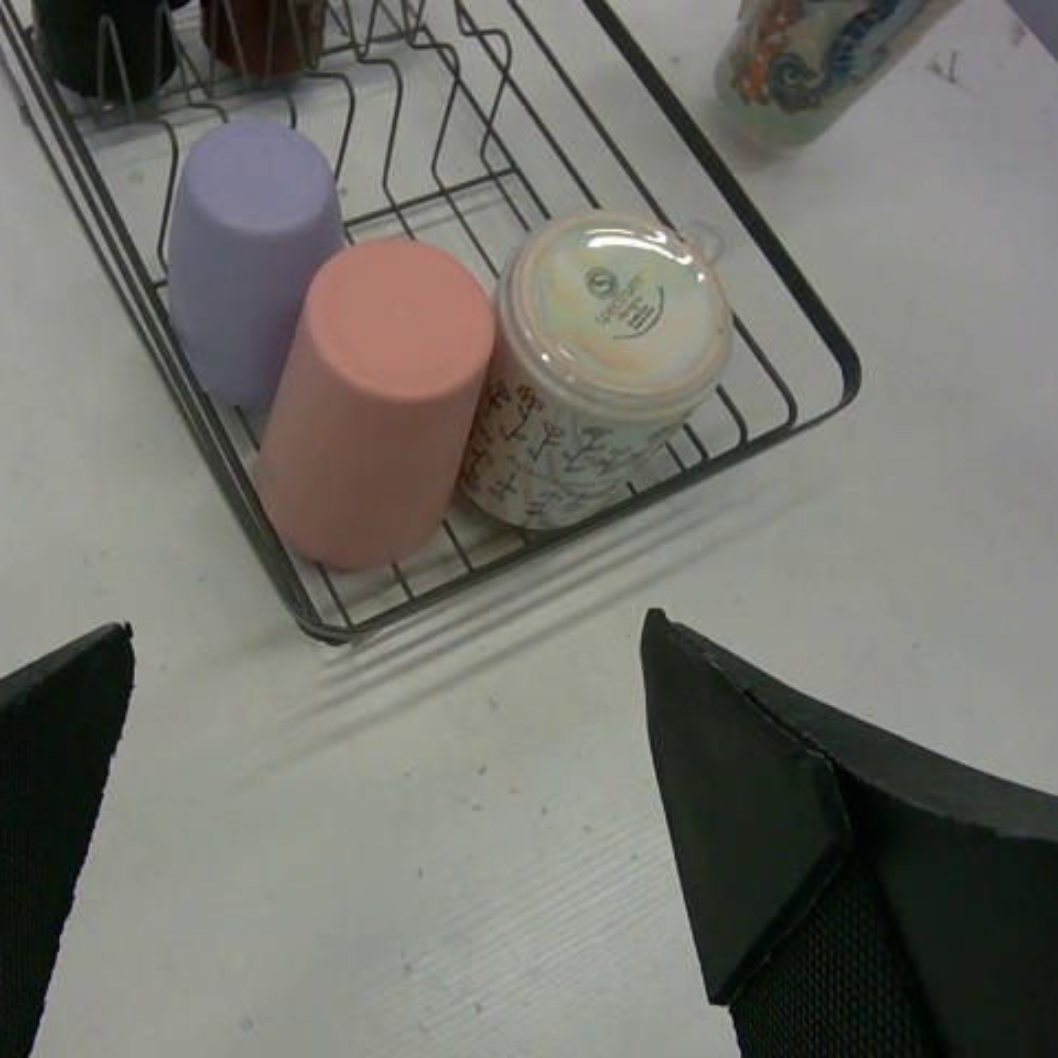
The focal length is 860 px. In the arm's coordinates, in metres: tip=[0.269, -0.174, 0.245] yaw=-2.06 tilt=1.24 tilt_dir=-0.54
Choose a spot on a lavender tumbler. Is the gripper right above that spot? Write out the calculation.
Lavender tumbler: pixel (254, 230)
Where the gripper would land: (325, 806)
Error right in the image ≈ -0.039 m
Error up in the image ≈ 0.178 m
Image right, in the arm's axes = (cos(yaw), sin(yaw)) = (cos(-2.06), sin(-2.06)) = (-0.470, -0.883)
Image up, in the arm's axes = (-sin(yaw), cos(yaw)) = (0.883, -0.470)
Move = error right * image right + error up * image up = -0.039 * (-0.470, -0.883) + 0.178 * (0.883, -0.470) = (0.176, -0.049) m
Target = tip + move = (0.269, -0.174) + (0.176, -0.049) = (0.445, -0.223) m
Length of the move = sqrt(0.176^2 + (-0.049)^2) = 0.183 m
Lined up (within 0.02 m)? 0.183 >= 0.02, so no
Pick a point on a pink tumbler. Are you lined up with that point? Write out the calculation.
Pink tumbler: pixel (391, 351)
Where the gripper would land: (325, 806)
Error right in the image ≈ 0.008 m
Error up in the image ≈ 0.117 m
Image right, in the arm's axes = (cos(yaw), sin(yaw)) = (cos(-2.06), sin(-2.06)) = (-0.470, -0.883)
Image up, in the arm's axes = (-sin(yaw), cos(yaw)) = (0.883, -0.470)
Move = error right * image right + error up * image up = 0.008 * (-0.470, -0.883) + 0.117 * (0.883, -0.470) = (0.100, -0.062) m
Target = tip + move = (0.269, -0.174) + (0.100, -0.062) = (0.369, -0.236) m
Length of the move = sqrt(0.100^2 + (-0.062)^2) = 0.118 m
Lined up (within 0.02 m)? 0.118 >= 0.02, so no
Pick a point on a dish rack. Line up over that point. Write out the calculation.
Dish rack: pixel (455, 122)
Where the gripper would land: (325, 806)
Error right in the image ≈ 0.056 m
Error up in the image ≈ 0.378 m
Image right, in the arm's axes = (cos(yaw), sin(yaw)) = (cos(-2.06), sin(-2.06)) = (-0.470, -0.883)
Image up, in the arm's axes = (-sin(yaw), cos(yaw)) = (0.883, -0.470)
Move = error right * image right + error up * image up = 0.056 * (-0.470, -0.883) + 0.378 * (0.883, -0.470) = (0.307, -0.227) m
Target = tip + move = (0.269, -0.174) + (0.307, -0.227) = (0.576, -0.401) m
Length of the move = sqrt(0.307^2 + (-0.227)^2) = 0.382 m
Lined up before the move (within 0.02 m)? 0.382 >= 0.02, so no
